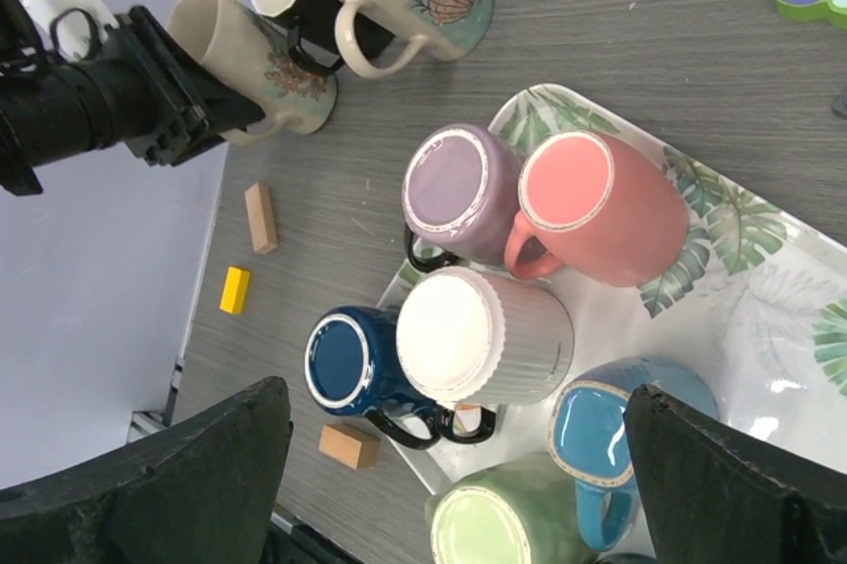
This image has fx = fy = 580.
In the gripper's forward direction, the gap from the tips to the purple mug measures 22 cm.
